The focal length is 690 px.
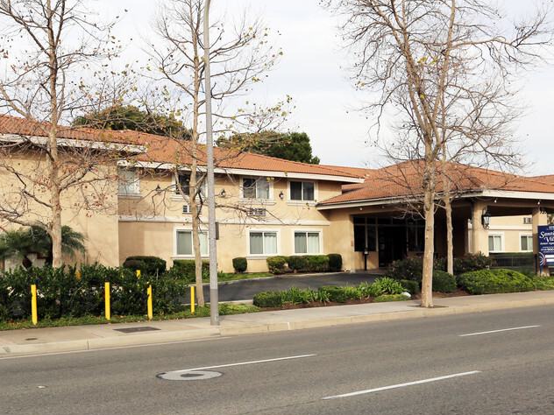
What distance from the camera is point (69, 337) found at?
1445cm

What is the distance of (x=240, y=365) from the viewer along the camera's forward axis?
442 inches

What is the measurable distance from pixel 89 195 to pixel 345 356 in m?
14.7

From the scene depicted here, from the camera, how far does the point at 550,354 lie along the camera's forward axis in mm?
12084

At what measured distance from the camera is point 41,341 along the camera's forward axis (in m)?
13.8

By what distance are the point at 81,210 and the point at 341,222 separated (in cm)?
1845

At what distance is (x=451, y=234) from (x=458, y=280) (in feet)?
6.62

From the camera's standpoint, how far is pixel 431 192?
22.6 meters

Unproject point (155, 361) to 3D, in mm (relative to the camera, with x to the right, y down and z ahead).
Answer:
(-2111, 2672, 11873)

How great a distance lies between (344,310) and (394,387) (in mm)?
11580

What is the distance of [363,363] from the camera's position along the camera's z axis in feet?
37.0

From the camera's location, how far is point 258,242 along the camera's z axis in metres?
36.6

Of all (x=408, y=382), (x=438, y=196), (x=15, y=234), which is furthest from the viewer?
(x=438, y=196)

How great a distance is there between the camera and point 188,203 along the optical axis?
2090 cm

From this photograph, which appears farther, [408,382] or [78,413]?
[408,382]

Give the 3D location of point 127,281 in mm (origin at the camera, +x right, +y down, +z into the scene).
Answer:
(-3927, 1947, 17908)

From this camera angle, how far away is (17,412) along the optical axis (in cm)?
772

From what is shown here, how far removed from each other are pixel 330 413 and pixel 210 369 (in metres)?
3.52

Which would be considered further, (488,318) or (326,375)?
(488,318)

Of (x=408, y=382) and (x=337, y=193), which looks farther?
(x=337, y=193)

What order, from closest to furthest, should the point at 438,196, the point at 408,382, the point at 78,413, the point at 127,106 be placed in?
the point at 78,413 → the point at 408,382 → the point at 127,106 → the point at 438,196

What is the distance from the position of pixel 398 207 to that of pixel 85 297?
21883 millimetres

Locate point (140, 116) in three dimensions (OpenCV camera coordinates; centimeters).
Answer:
(-398, -267, 1998)
